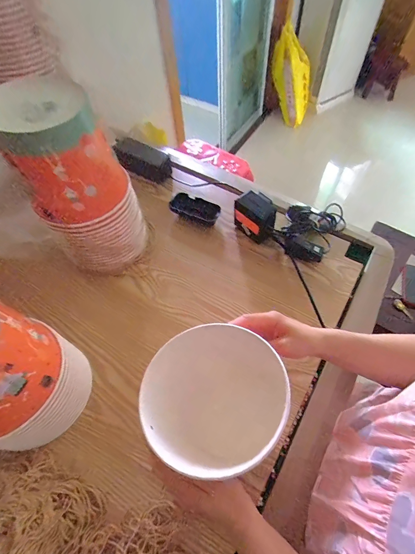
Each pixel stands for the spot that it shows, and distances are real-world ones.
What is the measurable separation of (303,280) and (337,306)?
7.9 cm

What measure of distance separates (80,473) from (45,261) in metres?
0.378

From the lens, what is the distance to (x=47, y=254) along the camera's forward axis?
581 millimetres

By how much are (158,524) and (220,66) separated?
236.1cm

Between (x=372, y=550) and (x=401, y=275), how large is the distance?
0.886 meters

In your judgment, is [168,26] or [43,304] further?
[168,26]

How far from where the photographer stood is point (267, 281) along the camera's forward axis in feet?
1.783

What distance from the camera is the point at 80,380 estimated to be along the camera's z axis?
0.443 m

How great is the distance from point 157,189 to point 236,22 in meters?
1.643

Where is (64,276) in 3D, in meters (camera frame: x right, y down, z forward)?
(-0.262, 0.007, 0.564)

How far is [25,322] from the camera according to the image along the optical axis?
1.147ft

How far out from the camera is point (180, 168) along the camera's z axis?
74.6cm

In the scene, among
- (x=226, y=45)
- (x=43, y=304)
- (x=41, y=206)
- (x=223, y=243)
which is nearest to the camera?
(x=41, y=206)

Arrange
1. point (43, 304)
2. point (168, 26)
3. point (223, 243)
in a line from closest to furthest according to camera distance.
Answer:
1. point (43, 304)
2. point (223, 243)
3. point (168, 26)

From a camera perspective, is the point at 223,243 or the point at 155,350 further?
the point at 223,243

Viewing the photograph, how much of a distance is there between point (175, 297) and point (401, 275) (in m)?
0.804

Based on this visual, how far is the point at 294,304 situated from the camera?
19.84 inches

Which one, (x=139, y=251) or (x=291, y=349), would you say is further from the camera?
(x=139, y=251)

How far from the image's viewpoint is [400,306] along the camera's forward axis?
85.2 cm

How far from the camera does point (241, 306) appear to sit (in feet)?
1.704

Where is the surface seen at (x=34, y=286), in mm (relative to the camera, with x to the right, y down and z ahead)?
(-307, 26, 549)

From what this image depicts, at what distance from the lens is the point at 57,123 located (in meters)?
0.406

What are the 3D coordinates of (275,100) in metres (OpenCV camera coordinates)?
(0.533, -1.278, 2.248)
